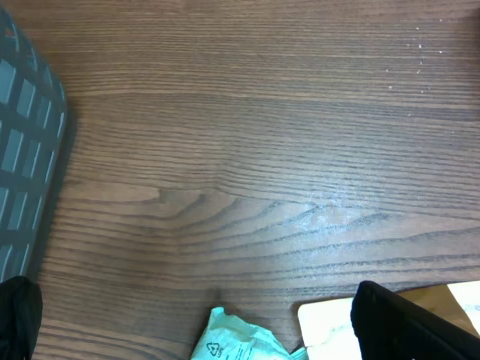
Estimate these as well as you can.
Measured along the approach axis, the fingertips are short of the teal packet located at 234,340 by 9 centimeters.
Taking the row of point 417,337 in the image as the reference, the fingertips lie above it.
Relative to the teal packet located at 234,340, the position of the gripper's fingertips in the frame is higher.
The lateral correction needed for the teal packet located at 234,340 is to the right.
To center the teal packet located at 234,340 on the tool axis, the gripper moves 3 centimeters to the right and 13 centimeters down.
